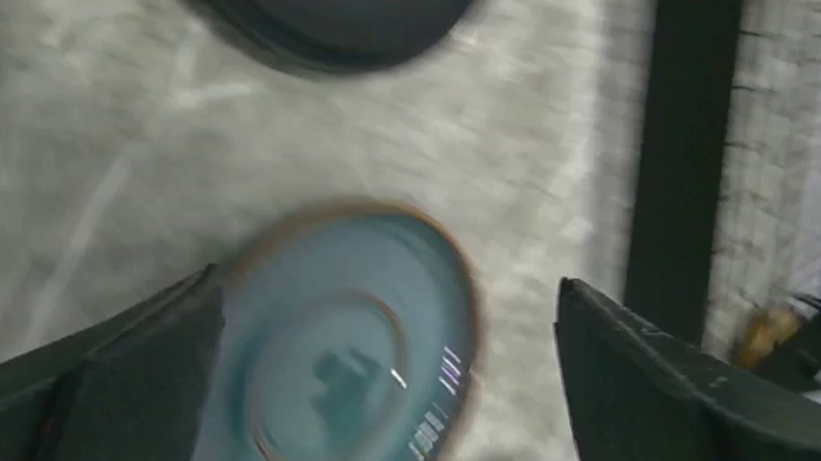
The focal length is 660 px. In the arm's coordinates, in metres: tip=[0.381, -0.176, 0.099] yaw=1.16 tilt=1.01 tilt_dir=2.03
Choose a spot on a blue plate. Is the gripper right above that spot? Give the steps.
Blue plate: at (347, 350)
Spot straight below the gripper: (212, 233)
Error right in the image ≈ 0.051 m
Error up in the image ≈ -0.052 m
Image right, in the arm's axes = (cos(yaw), sin(yaw)) = (cos(1.16), sin(1.16)) = (0.399, 0.917)
Image up, in the arm's axes = (-sin(yaw), cos(yaw)) = (-0.917, 0.399)
Move = error right × image right + error up × image up = 0.051 × (0.399, 0.917) + (-0.052) × (-0.917, 0.399) = (0.068, 0.026) m
New position = tip + move = (0.381, -0.176) + (0.068, 0.026) = (0.449, -0.150) m
Distance to move = √(0.068² + 0.026²) = 0.073 m
Lined up (within 0.02 m)? 0.073 ≥ 0.02, so no
